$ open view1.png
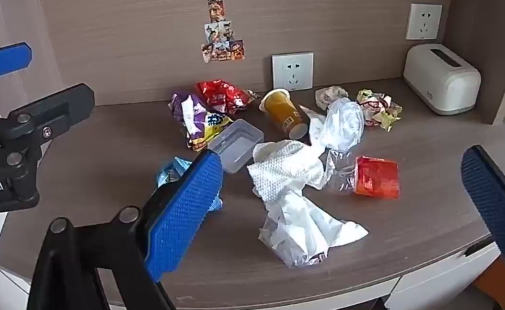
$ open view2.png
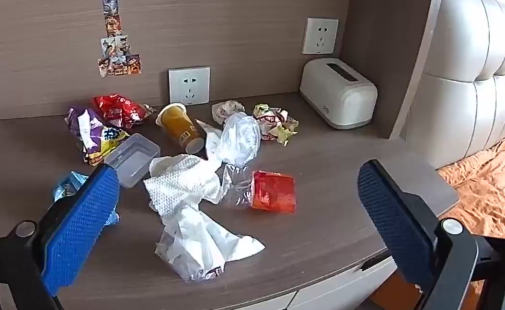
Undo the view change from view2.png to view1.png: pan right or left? right
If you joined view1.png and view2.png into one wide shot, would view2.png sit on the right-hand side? yes
